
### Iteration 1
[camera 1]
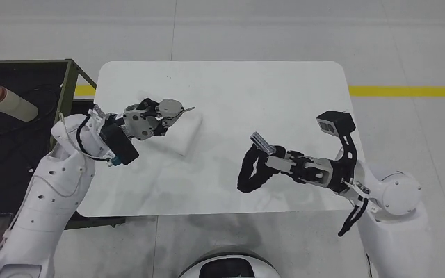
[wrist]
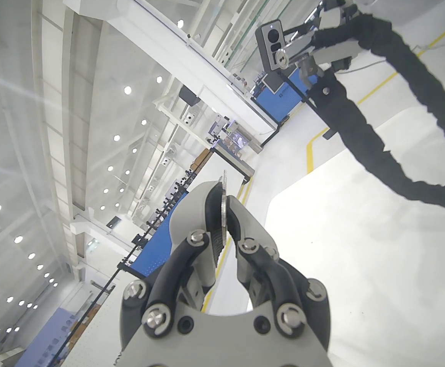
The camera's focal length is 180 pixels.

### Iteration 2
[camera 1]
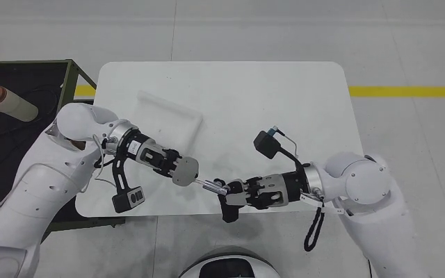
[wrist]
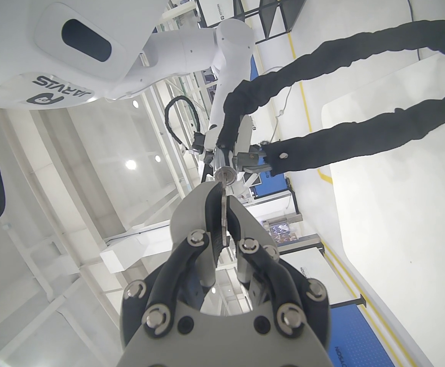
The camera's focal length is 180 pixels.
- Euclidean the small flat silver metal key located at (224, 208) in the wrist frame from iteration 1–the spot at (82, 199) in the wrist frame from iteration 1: 866 centimetres
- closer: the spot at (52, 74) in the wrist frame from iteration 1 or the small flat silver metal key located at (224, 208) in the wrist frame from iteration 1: the small flat silver metal key located at (224, 208) in the wrist frame from iteration 1
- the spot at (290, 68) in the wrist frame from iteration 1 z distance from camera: 223 centimetres
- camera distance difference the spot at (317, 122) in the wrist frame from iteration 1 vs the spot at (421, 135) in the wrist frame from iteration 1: 260 centimetres
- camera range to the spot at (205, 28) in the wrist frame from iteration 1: 460 centimetres
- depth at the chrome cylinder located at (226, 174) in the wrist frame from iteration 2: 15 centimetres
